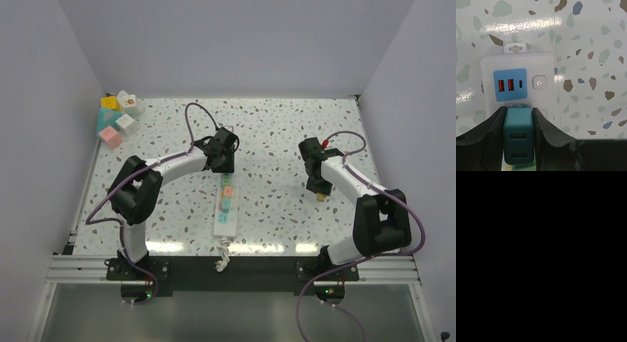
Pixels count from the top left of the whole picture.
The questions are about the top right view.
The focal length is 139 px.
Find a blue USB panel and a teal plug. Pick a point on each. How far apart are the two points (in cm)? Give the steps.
Blue USB panel: pixel (511, 85), depth ≈ 14.3 cm
Teal plug: pixel (518, 136), depth ≈ 11.1 cm
Offset in the image plane ≈ 4.3 cm
Depth offset = 14.3 - 11.1 = 3.2 cm
Total distance = √(offset in the image plane² + depth offset²) = √(4.3² + 3.2²) = 5.4 cm
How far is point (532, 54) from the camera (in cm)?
14.2
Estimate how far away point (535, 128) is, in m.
0.107
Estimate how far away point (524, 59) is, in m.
0.140
